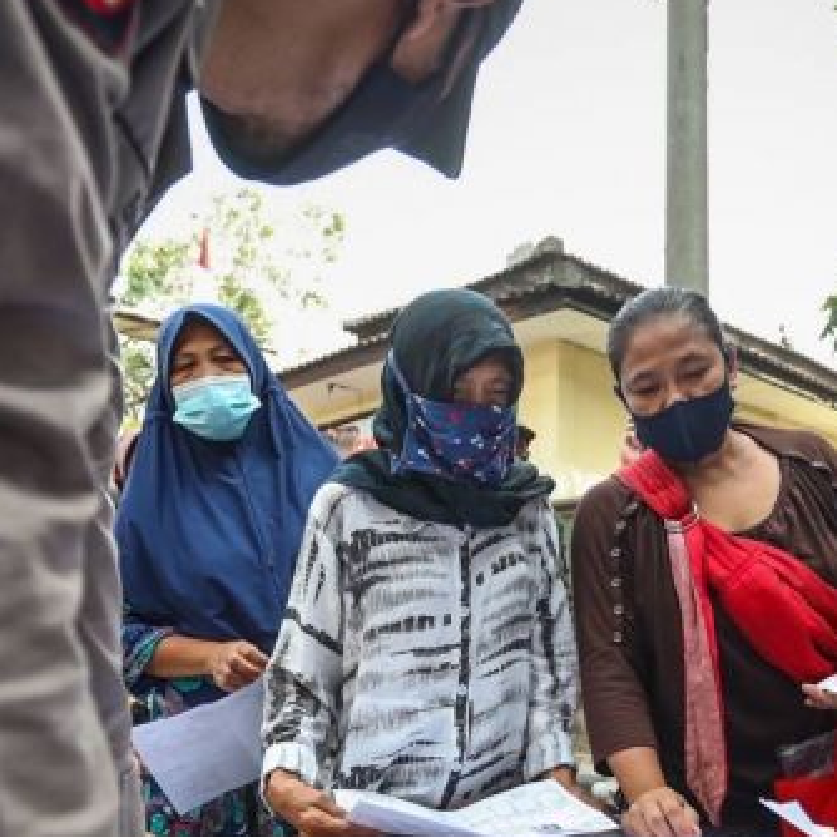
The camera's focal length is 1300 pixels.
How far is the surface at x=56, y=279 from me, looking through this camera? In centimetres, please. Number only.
39.1
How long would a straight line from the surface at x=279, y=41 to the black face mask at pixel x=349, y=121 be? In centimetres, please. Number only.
7.8
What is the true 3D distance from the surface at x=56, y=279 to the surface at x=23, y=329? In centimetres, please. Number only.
1.8
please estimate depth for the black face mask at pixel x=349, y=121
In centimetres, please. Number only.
70.8
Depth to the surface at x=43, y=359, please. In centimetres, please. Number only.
39.0
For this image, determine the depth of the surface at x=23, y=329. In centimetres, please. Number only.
38.6
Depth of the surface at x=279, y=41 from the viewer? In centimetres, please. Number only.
63.6
